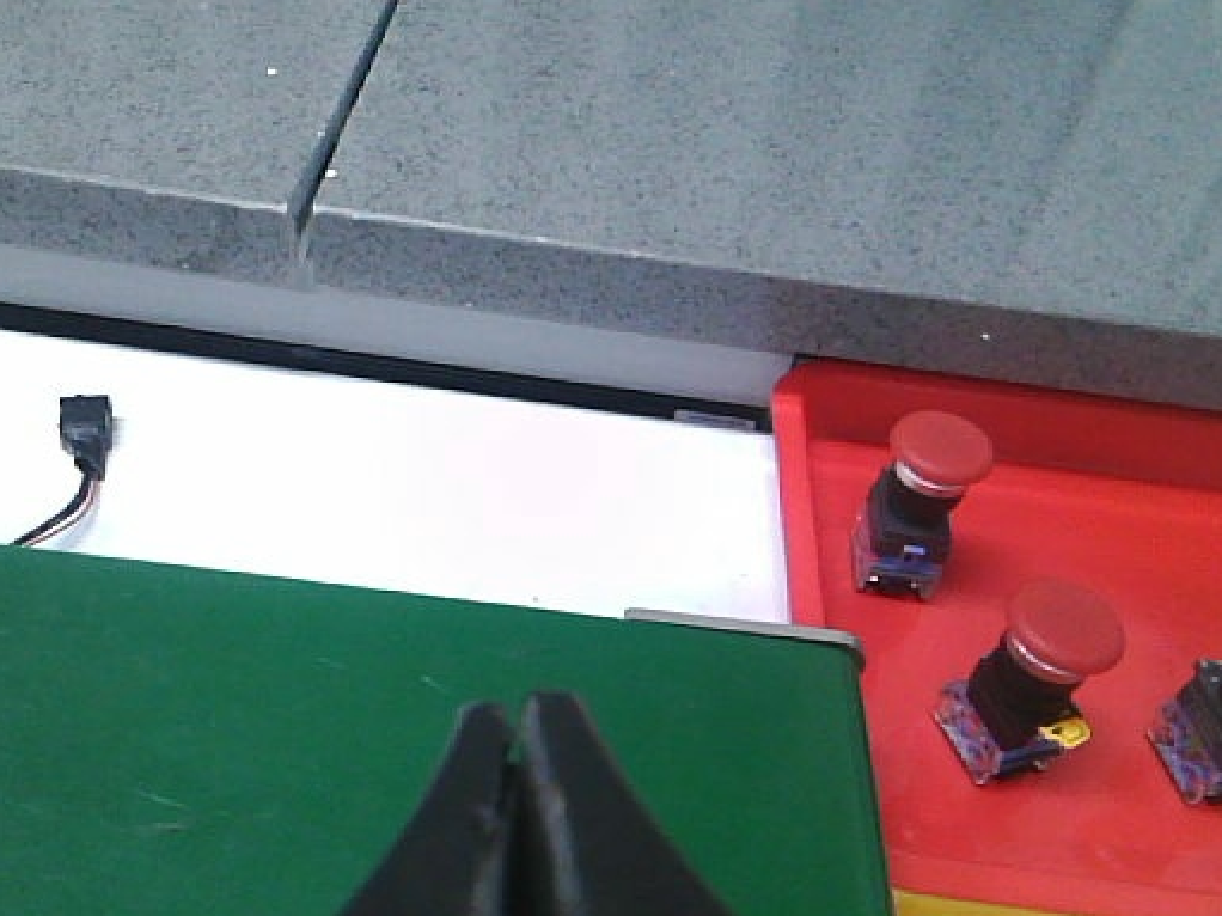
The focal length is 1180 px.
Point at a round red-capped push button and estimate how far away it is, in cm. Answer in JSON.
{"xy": [1065, 639], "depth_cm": 38.2}
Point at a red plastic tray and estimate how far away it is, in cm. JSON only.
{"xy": [1139, 503], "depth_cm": 53.9}
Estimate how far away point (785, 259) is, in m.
0.491
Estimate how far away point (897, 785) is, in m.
0.425
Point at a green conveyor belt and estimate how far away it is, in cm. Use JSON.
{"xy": [72, 795], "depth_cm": 32.5}
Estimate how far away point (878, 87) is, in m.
0.608
